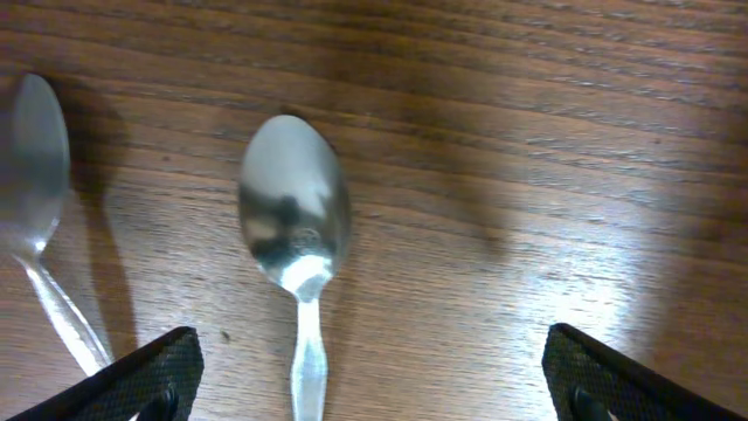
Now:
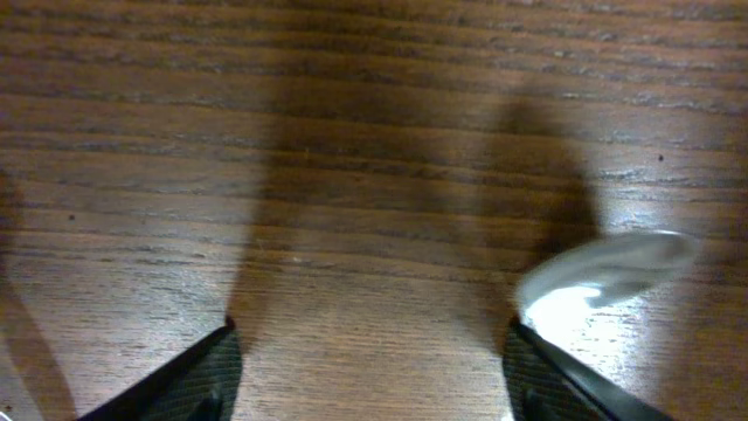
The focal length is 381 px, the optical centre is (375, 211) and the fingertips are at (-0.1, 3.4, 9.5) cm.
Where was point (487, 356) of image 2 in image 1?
[499, 309]
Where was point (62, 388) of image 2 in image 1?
[129, 312]
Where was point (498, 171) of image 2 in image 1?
[522, 143]
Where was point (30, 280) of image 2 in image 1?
[121, 211]
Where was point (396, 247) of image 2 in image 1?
[432, 203]
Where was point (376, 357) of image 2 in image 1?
[404, 303]
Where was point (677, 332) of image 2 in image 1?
[663, 299]
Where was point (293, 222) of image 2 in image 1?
[350, 176]
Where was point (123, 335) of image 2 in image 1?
[188, 266]
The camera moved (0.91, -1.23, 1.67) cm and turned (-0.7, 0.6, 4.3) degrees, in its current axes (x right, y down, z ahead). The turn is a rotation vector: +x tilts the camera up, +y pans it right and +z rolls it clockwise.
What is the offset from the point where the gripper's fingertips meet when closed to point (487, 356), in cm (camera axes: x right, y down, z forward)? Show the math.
Same point in image 1: (499, 309)
Lens distortion: small
With the camera's turn undone = (499, 309) rotated by (0.7, -0.6, -4.3) degrees = (501, 294)
Parallax in y = 294 - 356 = -62 px
Pixels from centre = 294 - 211 = 83 px
Depth = (focal length * move down - pixels from centre * move ahead) / parallax = (381 * (-1.23) - 83 * 1.67) / (-62) = (-468.63 - 138.61) / (-62) = -607.24 / (-62) = 9.8 cm
Right of the camera = (x - centre x) * depth / focal length = (487 - 375) * 9.8 / 381 = 2.9 cm
Down from the camera = (y - centre y) * depth / focal length = (356 - 211) * 9.8 / 381 = 3.7 cm
From the fingertips = (right, down, depth) - fingertips = (2.9, 3.7, 9.8) - (-0.1, 3.4, 9.5) = (3.0, 0.3, 0.3) cm
Between the fingers? maybe
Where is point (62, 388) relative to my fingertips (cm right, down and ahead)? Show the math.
Same point in image 1: (129, 312)
Lens distortion: small
With the camera's turn undone = (129, 312) rotated by (0.7, -0.6, -4.3) degrees = (132, 326)
Parallax in x = 132 - 62 = 70 px
Pixels from centre = 132 - 375 = -243 px
Depth = (focal length * move right - pixels from centre * move ahead) / parallax = (381 * 0.91 - (-243) * 1.67) / 70 = (346.71 - (-405.81)) / 70 = 752.52 / 70 = 10.8 cm
Right of the camera: about -9.0 cm
Down from the camera: about 5.1 cm
From the fingertips = (right, down, depth) - fingertips = (-9.0, 5.1, 10.8) - (-0.1, 3.4, 9.5) = (-8.9, 1.7, 1.3) cm
Between the fingers? no
